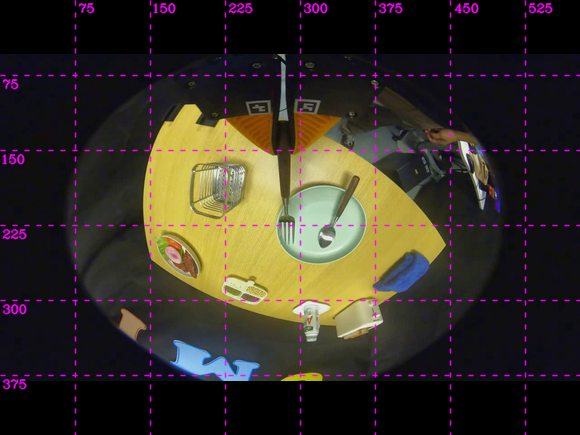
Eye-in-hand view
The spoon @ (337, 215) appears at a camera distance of 298 millimeters.
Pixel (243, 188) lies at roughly 310 millimeters from the camera.
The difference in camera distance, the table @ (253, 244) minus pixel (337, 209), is 82 millimeters.
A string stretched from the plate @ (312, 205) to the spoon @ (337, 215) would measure 58 millimeters.
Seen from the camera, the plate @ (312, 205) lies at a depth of 315 millimeters.
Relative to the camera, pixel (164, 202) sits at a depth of 339 millimeters.
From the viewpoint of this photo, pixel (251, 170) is 292 millimeters away.
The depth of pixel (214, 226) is 361 millimeters.
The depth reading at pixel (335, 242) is 349 millimeters.
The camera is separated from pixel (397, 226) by 322 millimeters.
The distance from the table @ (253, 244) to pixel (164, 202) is 316 millimeters.
